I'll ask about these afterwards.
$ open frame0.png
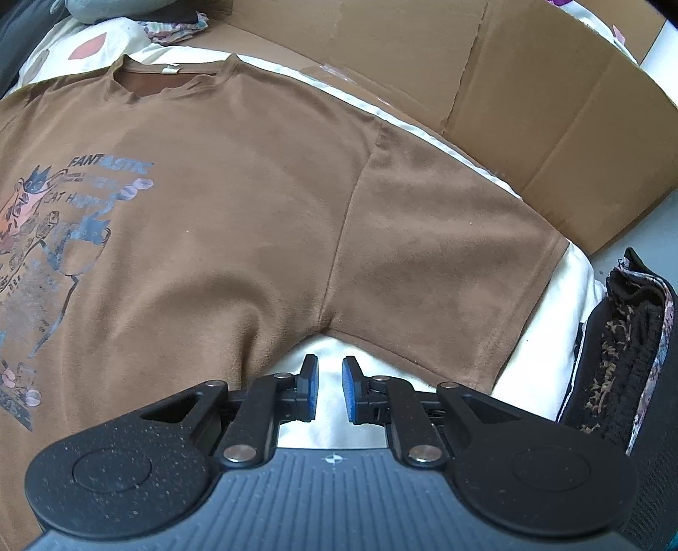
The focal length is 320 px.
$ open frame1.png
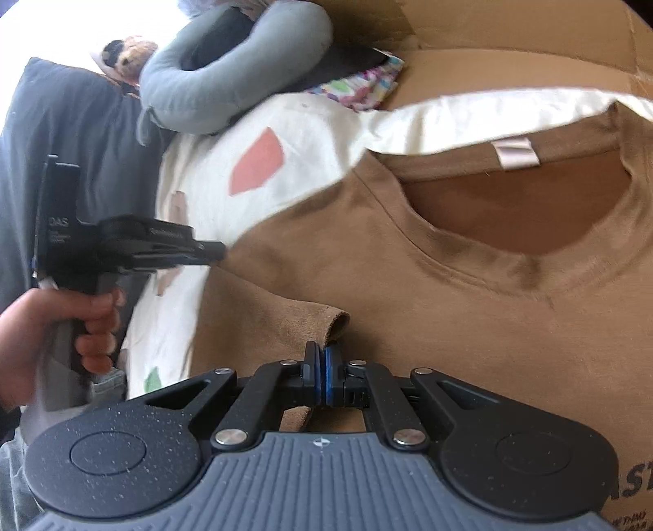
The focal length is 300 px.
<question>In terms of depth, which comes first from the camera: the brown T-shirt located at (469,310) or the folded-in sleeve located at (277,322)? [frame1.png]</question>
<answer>The brown T-shirt.</answer>
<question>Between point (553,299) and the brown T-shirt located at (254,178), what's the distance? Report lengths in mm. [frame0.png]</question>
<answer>Approx. 270 millimeters.</answer>
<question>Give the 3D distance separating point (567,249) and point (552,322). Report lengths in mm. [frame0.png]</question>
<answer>Approx. 91 millimeters.</answer>
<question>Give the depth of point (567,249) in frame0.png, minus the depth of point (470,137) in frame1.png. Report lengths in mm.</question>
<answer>68 millimeters.</answer>
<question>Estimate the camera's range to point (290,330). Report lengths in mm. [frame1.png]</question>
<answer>Approx. 164 millimeters.</answer>
